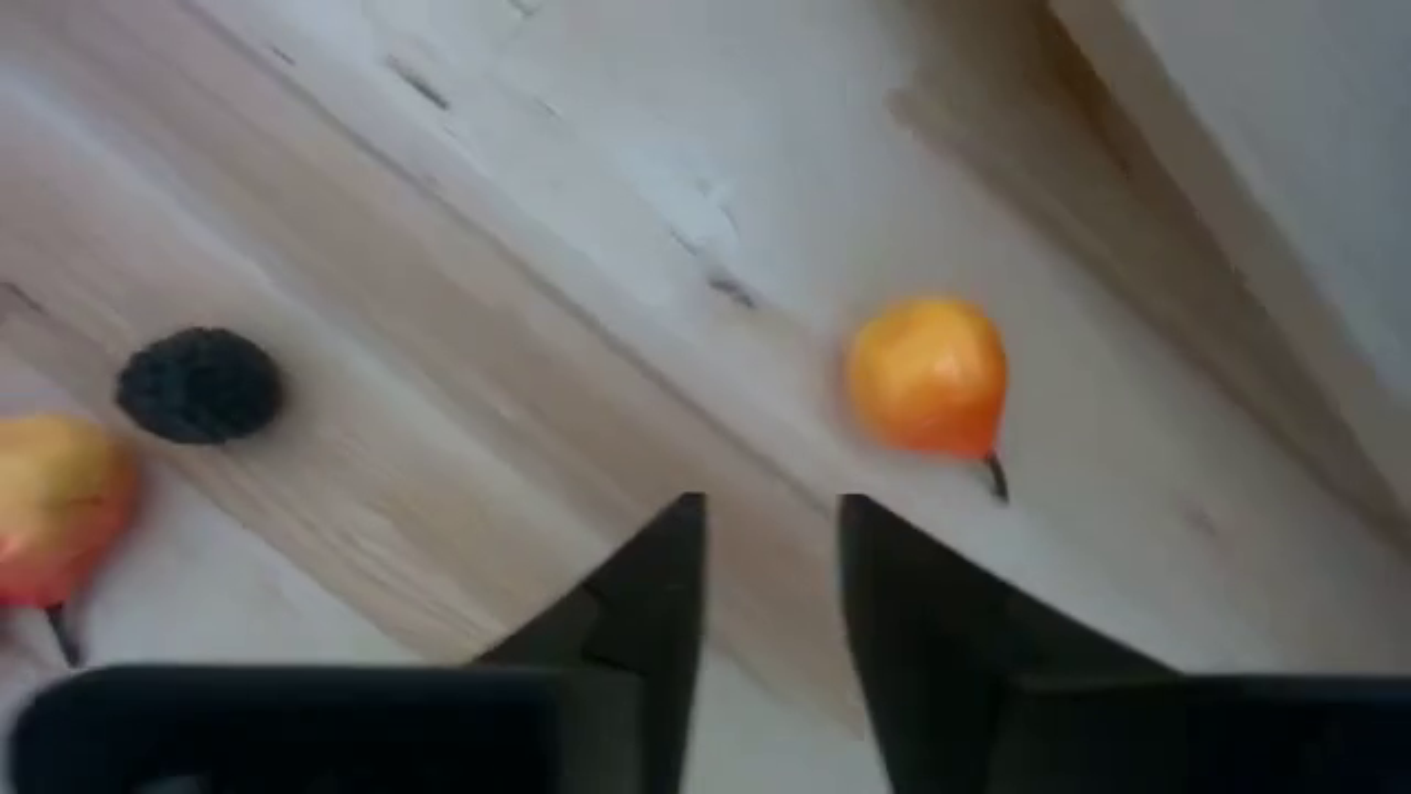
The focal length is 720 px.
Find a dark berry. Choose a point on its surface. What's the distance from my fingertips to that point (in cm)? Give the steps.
Where the fingertips would meet: at (775, 520), depth ≈ 10.9 cm
Dark berry: at (199, 380), depth ≈ 13.0 cm
Ahead = object depth - fingertip depth = 13.0 - 10.9 = 2.1 cm
Right of the fingertips ≈ -10.3 cm
Down from the fingertips ≈ -2.2 cm
Total distance = √(ahead² + right² + down²) = √(2.1² + (-10.3)² + (-2.2)²) = 10.7 cm
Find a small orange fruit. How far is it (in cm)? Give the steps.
Pixel: (931, 378)
Edge pixels: (847, 399), (1004, 399)
Apparent size = 1004 - 847 = 157 px
True size ≈ 2.9 cm
Distance = focal length · true size / apparent size = 720 · 2.9 / 157 = 13.3 cm
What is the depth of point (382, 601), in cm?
15.0
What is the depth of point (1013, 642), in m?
0.06
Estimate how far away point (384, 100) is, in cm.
14.8
